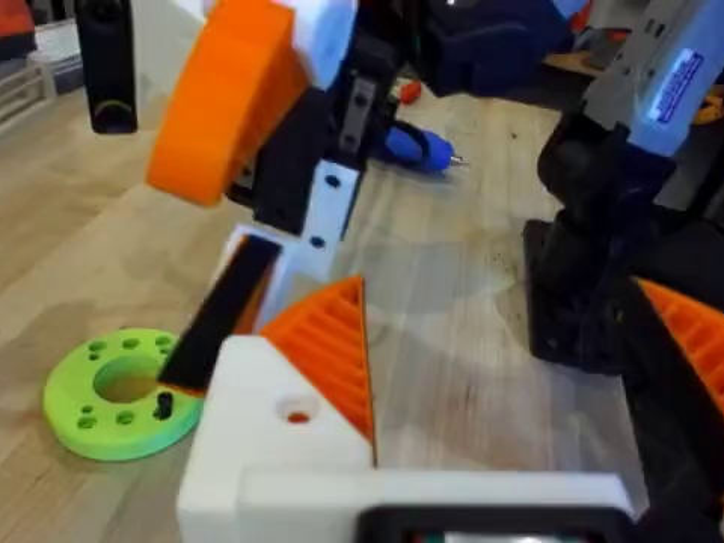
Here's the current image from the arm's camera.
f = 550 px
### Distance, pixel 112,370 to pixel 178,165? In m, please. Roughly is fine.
0.24 m

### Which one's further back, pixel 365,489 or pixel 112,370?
I'd go with pixel 112,370.

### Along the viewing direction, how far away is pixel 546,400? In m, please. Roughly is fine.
Estimated at 0.38 m.

